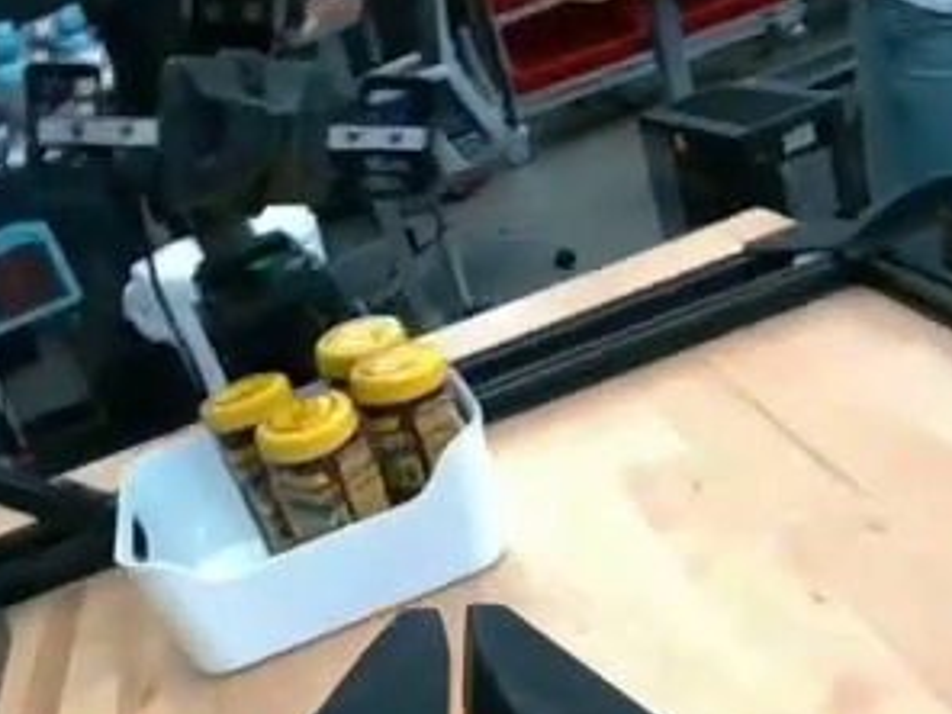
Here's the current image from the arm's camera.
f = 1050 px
How far should the jaws open to grab the jar near [313, 445]?
Just about 4.7cm.
From the white tray near [249, 603], how far is the jar near [313, 445]?
Around 8.8cm, point to point.
